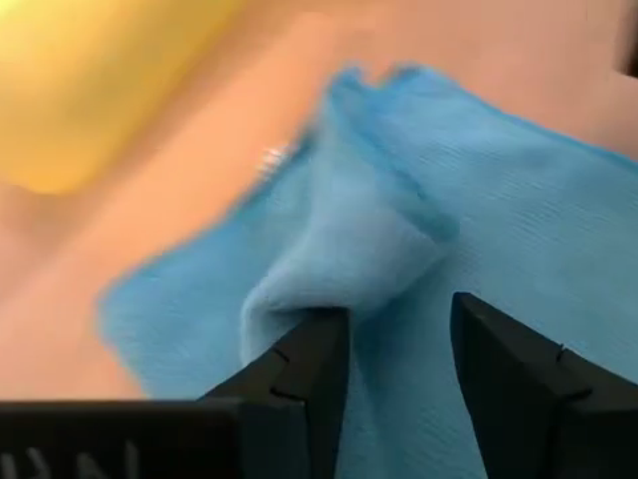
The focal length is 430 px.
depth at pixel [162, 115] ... 0.204 metres
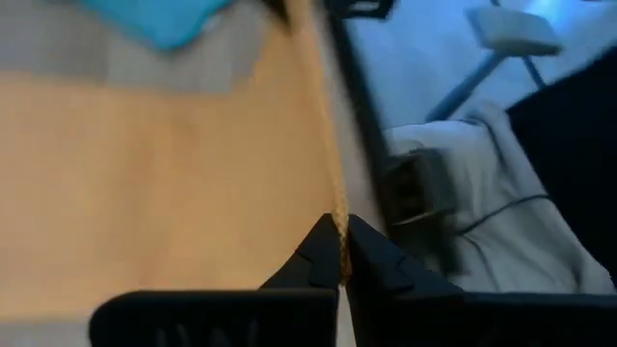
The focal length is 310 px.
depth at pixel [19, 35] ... 0.222 metres
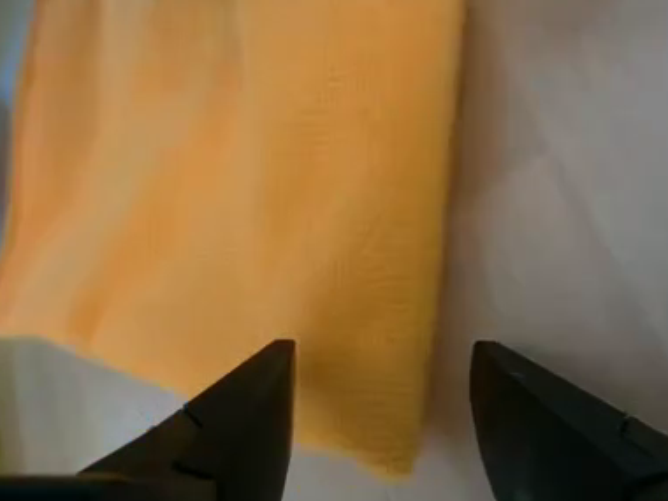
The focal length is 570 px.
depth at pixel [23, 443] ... 0.277 metres
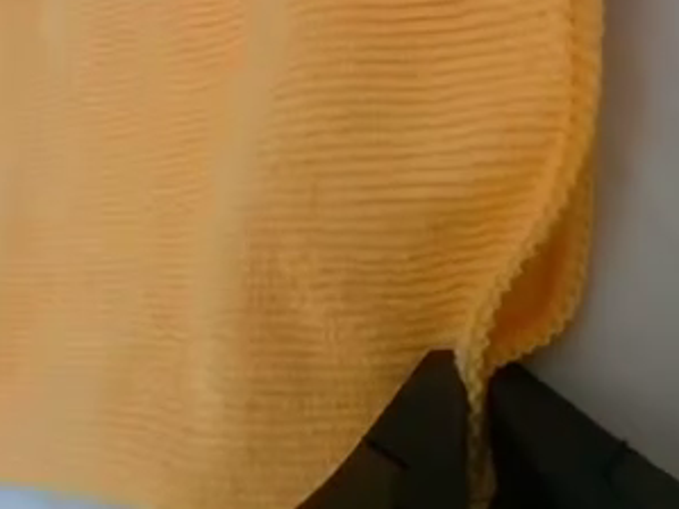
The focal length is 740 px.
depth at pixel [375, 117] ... 0.116 metres
